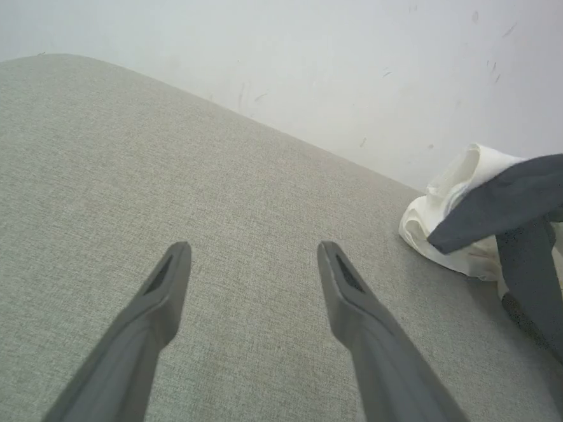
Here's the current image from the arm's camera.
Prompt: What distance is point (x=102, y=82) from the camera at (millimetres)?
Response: 368 mm

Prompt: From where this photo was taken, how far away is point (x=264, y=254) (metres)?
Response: 0.24 m

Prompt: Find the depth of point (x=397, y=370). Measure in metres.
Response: 0.06 m

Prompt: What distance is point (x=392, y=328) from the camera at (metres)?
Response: 0.07 m

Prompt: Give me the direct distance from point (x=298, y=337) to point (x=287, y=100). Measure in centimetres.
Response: 50 cm

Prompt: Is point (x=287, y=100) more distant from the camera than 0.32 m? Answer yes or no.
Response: yes

